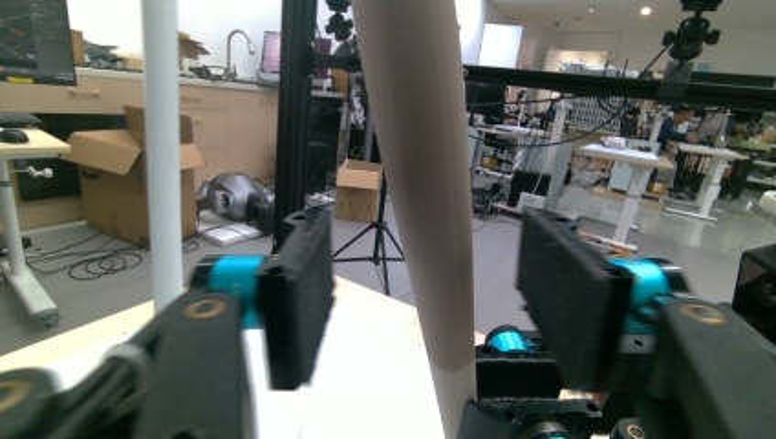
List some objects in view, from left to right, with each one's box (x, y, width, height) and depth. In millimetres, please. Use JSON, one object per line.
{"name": "white desk", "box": [0, 128, 70, 198], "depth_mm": 1402}
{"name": "black computer mouse", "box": [0, 128, 29, 17], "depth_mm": 1190}
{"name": "white desk", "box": [0, 278, 443, 161], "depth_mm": 401}
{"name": "wooden cabinet", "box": [0, 68, 278, 161], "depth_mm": 2924}
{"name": "white pole", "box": [0, 159, 26, 117], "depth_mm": 1464}
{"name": "cardboard box", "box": [60, 106, 145, 143], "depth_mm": 1934}
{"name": "cardboard box", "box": [123, 57, 22, 14], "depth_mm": 2498}
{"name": "white pole", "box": [143, 0, 40, 313], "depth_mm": 225}
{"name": "cardboard box", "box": [178, 31, 32, 39], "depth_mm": 2827}
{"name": "computer monitor", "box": [260, 31, 71, 48], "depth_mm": 3408}
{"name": "black tripod", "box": [333, 176, 71, 118], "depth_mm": 1818}
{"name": "cardboard box", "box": [335, 159, 48, 62], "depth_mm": 2645}

